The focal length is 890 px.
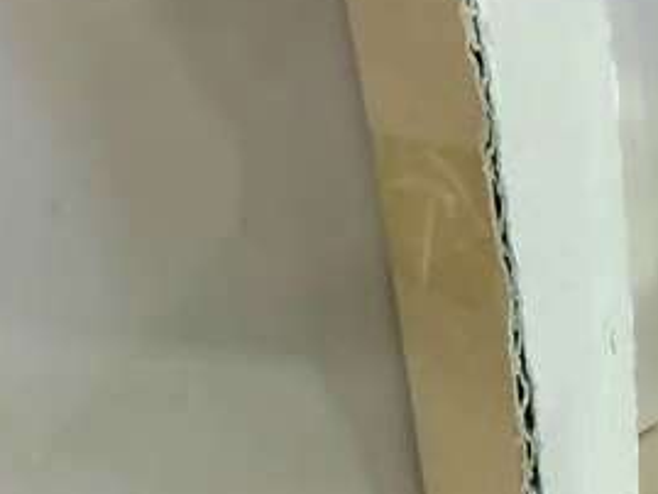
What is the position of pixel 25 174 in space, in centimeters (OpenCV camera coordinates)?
(-8.1, -2.1, 22.9)

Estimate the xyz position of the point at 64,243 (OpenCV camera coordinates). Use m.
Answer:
(-0.072, -0.002, 0.238)

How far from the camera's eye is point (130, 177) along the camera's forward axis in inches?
9.64

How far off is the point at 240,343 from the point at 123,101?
82mm

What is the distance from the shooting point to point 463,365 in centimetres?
26.9

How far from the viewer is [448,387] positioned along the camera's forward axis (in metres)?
0.28

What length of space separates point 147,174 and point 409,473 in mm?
145

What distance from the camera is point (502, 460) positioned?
0.866 feet

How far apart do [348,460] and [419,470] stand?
3.2 centimetres

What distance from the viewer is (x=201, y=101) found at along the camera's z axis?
0.828 feet

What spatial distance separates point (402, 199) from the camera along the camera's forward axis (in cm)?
27.5

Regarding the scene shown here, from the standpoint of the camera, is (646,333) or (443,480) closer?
(443,480)

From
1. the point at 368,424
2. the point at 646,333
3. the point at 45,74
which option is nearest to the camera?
the point at 45,74

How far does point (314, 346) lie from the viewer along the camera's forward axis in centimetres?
28.4

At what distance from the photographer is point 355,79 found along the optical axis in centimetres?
27.7

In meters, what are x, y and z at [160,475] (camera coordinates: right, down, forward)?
(-0.052, 0.070, 0.262)

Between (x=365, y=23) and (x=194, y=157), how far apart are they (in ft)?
0.21

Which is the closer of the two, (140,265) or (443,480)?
(140,265)

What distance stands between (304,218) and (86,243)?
0.226ft

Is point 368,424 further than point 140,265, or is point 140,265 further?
point 368,424

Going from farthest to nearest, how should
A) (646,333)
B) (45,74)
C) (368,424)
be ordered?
(646,333) > (368,424) > (45,74)

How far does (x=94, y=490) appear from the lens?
0.25 metres

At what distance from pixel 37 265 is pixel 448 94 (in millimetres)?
121
